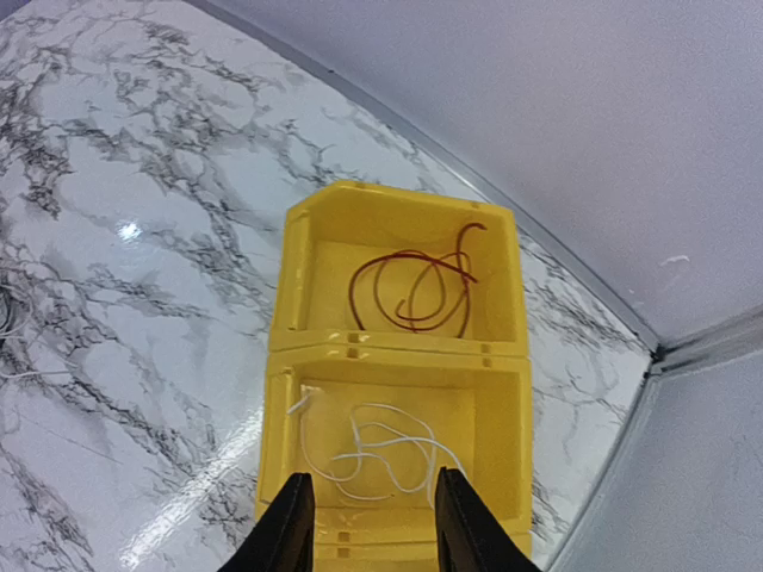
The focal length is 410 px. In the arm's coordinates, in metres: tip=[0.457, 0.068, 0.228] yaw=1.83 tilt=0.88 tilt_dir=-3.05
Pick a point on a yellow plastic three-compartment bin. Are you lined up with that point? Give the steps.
Yellow plastic three-compartment bin: pixel (390, 358)
Going straight down, the gripper lands at: (319, 463)
Error right in the picture: about 0.037 m
Error up in the picture: about 0.066 m
Picture right, in the arm's axes = (cos(yaw), sin(yaw)) = (cos(1.83), sin(1.83)) = (-0.256, 0.967)
Picture up, in the arm's axes = (-sin(yaw), cos(yaw)) = (-0.967, -0.256)
Move = error right * picture right + error up * picture up = 0.037 * (-0.256, 0.967) + 0.066 * (-0.967, -0.256) = (-0.073, 0.019) m
Goal = tip + move = (0.457, 0.068) + (-0.073, 0.019) = (0.384, 0.087) m
Distance to move = sqrt((-0.073)^2 + 0.019^2) = 0.075 m
Lined up (within 0.02 m)? 0.075 >= 0.02, so no
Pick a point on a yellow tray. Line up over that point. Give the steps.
Yellow tray: pixel (351, 223)
Going straight down, the gripper lands at: (319, 463)
Error right in the picture: about 0.018 m
Error up in the picture: about 0.184 m
Picture right, in the arm's axes = (cos(yaw), sin(yaw)) = (cos(1.83), sin(1.83)) = (-0.256, 0.967)
Picture up, in the arm's axes = (-sin(yaw), cos(yaw)) = (-0.967, -0.256)
Move = error right * picture right + error up * picture up = 0.018 * (-0.256, 0.967) + 0.184 * (-0.967, -0.256) = (-0.183, -0.030) m
Goal = tip + move = (0.457, 0.068) + (-0.183, -0.030) = (0.274, 0.038) m
Distance to move = sqrt((-0.183)^2 + (-0.030)^2) = 0.185 m
Lined up to begin with (within 0.02 m)? 0.185 >= 0.02, so no
